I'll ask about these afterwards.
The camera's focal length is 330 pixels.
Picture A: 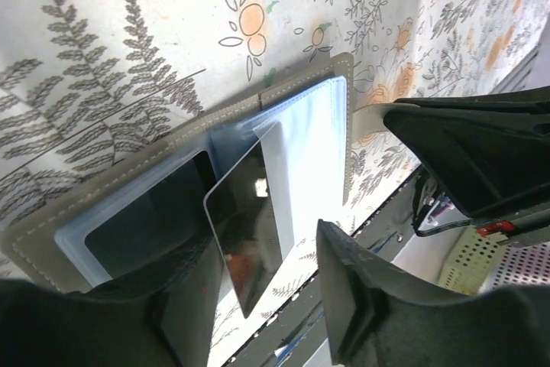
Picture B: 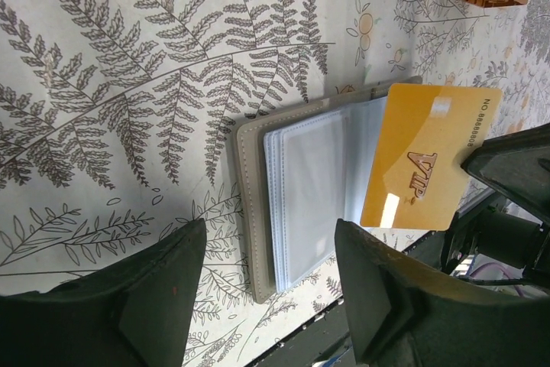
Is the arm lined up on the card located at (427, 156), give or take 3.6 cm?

nope

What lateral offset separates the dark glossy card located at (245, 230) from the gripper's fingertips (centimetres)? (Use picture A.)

left: 1.2 cm

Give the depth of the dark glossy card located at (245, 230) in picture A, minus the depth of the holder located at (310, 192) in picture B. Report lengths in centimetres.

-2.9 cm

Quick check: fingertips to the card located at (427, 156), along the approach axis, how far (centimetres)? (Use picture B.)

4.1 cm

